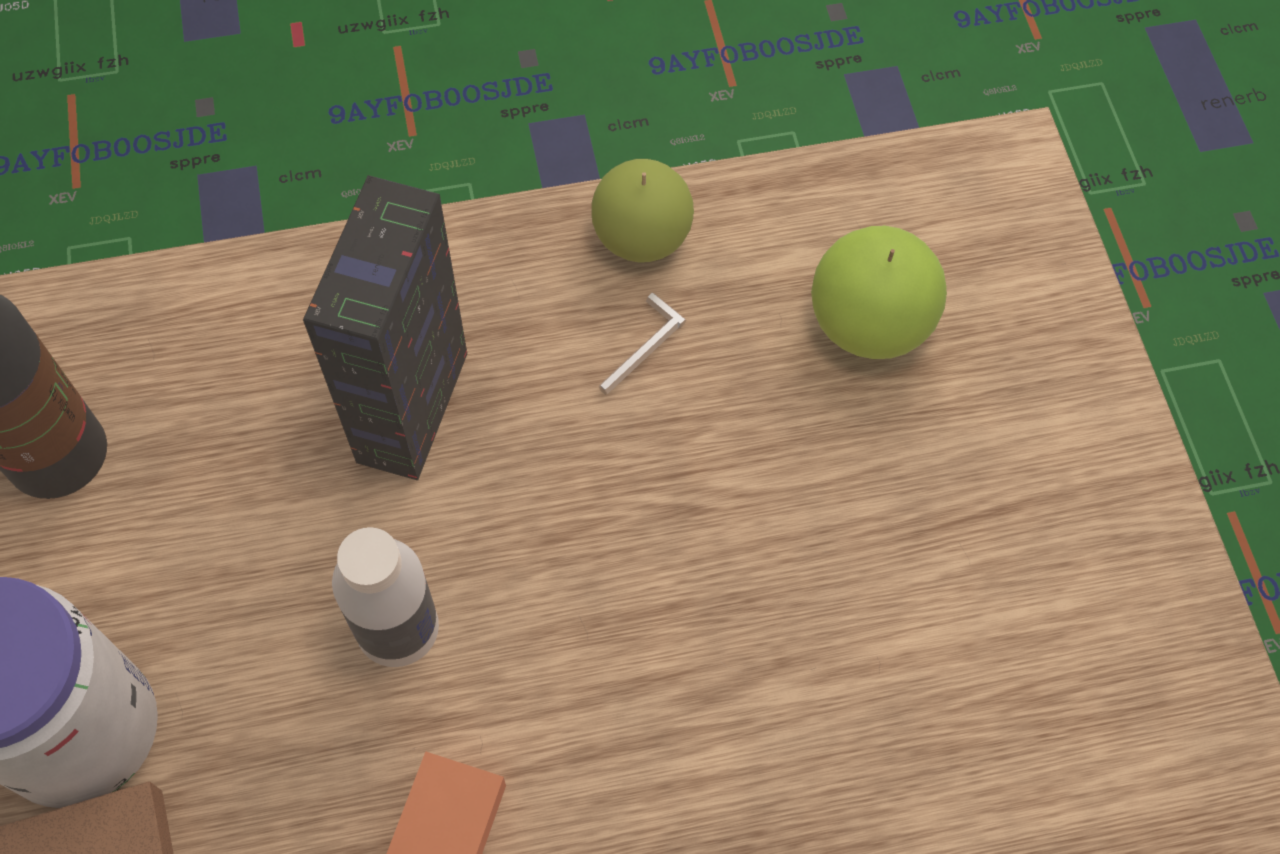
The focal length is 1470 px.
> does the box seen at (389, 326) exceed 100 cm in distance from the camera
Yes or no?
No
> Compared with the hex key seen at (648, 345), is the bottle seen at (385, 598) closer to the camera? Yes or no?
Yes
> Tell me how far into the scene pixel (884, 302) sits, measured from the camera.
84.8 cm
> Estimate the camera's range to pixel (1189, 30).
183.7 cm
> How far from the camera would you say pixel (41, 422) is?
78.8 cm
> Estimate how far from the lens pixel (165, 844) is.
76.1 cm
